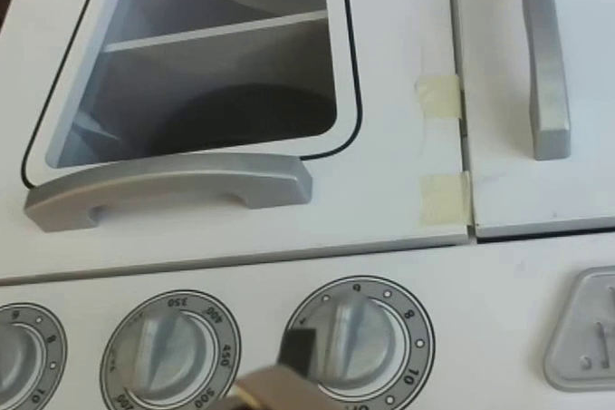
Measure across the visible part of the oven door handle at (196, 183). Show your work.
Real size: about 12.0 cm
Endpoints: (24, 203), (308, 171)
Size in the image = sqrt((308 - 24)^2 + (203 - 171)^2) = 286 px
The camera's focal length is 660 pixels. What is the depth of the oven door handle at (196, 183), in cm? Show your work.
Depth = focal length * real size / size in the image = 660 * 12.0 / 286 = 27.7 cm
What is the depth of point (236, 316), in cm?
25.4
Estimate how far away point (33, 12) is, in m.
0.365
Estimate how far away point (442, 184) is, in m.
0.260
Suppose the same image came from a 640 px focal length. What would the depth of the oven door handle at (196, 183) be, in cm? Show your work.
Depth = focal length * real size / size in the image = 640 * 12.0 / 286 = 26.9 cm
